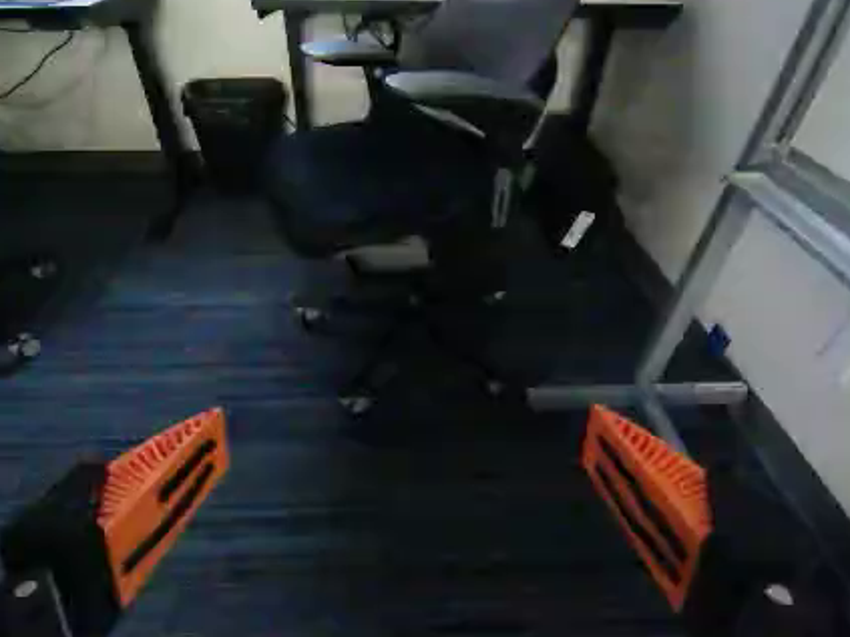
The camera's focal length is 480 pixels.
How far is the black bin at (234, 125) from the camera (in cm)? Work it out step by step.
Actual span ≈ 43.4 cm
Opposite edges: (234, 79), (234, 191)
Apparent span = 191 - 79 = 112 px
Distance from the camera = focal length · actual span / apparent span = 480 · 43.4 / 112 = 186.0 cm
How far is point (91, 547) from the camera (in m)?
0.11
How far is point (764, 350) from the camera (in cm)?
109.4
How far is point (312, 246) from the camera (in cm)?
93.4
